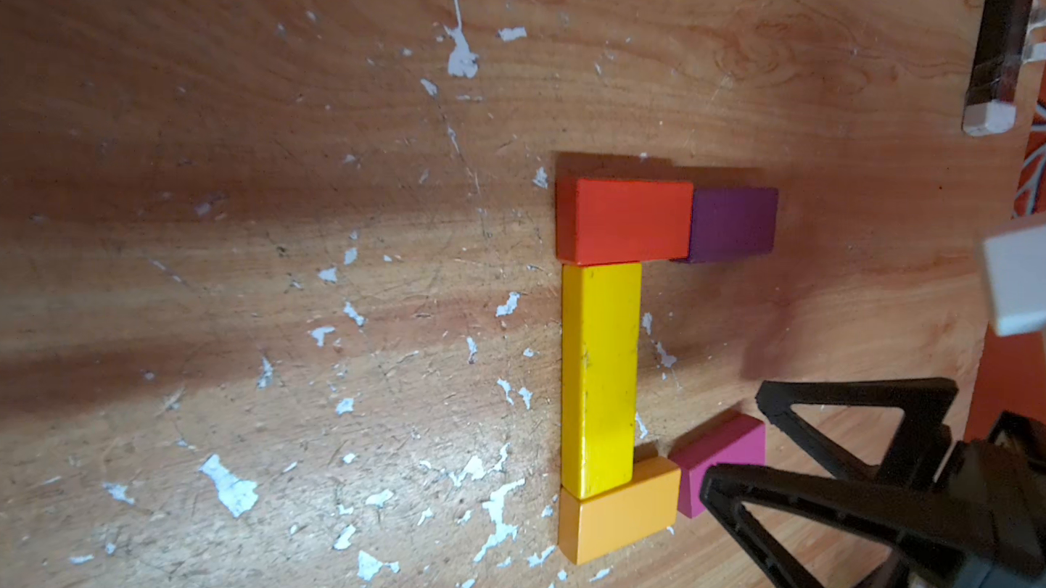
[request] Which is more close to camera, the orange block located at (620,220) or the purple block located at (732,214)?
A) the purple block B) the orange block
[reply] B)
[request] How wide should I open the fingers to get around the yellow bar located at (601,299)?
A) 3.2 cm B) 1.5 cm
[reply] A)
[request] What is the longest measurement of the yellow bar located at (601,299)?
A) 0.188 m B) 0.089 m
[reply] B)
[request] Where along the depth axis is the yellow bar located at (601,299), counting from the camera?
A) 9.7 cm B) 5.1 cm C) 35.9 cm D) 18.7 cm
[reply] D)
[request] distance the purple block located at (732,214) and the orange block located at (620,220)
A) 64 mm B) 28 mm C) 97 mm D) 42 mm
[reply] A)
